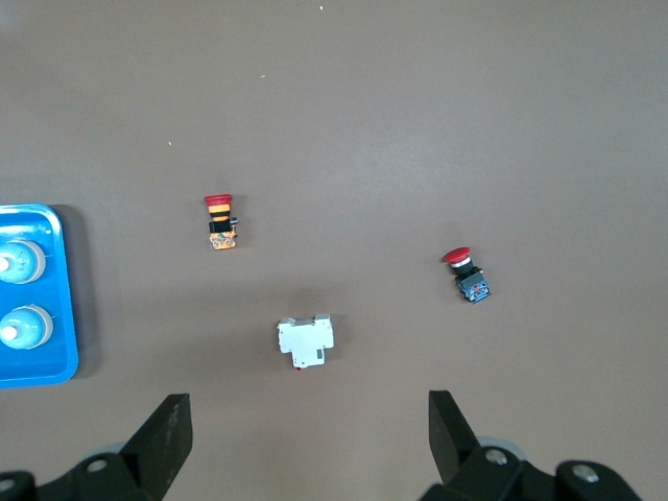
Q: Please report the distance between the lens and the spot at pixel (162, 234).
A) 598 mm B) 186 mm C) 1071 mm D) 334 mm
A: A)
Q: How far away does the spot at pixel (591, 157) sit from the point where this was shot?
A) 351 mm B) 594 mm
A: B)
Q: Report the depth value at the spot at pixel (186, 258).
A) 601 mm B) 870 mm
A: A)
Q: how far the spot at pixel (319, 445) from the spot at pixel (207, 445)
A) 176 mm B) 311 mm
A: A)
